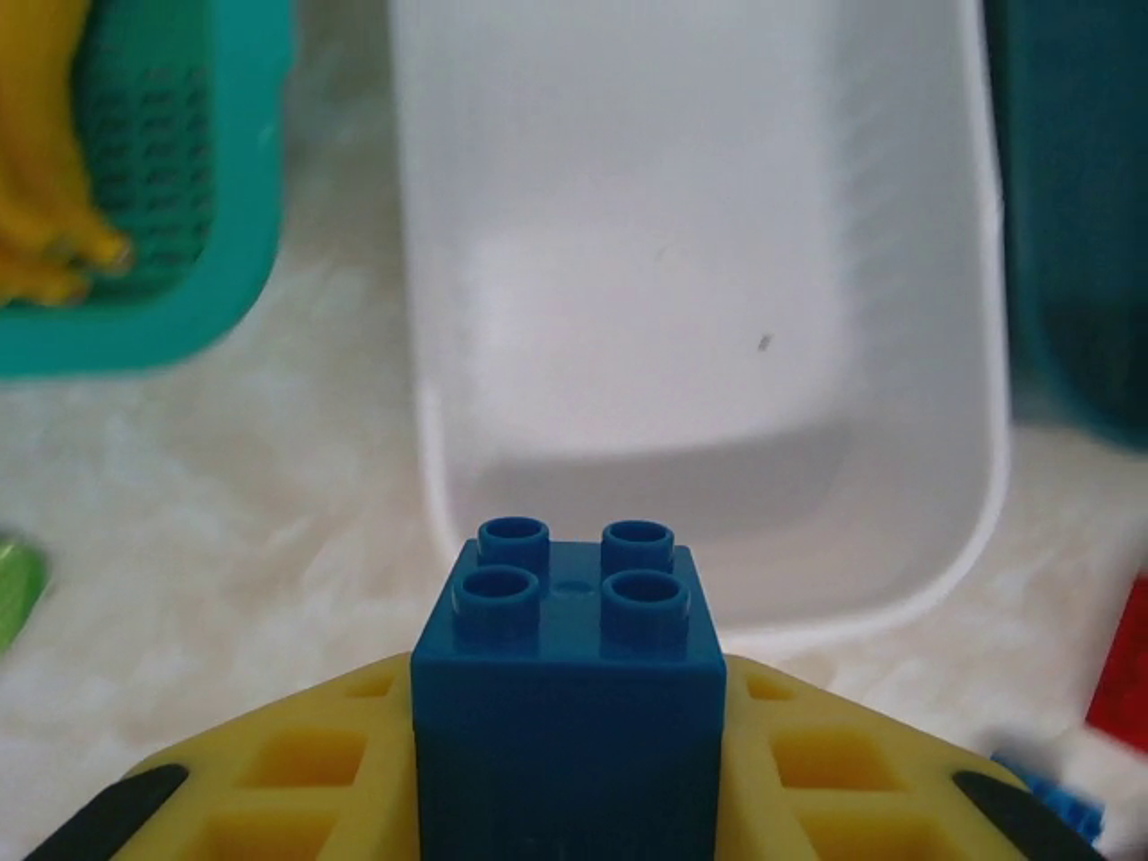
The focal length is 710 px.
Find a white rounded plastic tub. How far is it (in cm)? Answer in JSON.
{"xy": [700, 269], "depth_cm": 25.5}
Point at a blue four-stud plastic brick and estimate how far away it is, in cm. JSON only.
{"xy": [571, 673], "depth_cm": 6.5}
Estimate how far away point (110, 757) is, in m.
0.241
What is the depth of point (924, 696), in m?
0.265
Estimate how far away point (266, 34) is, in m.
0.142
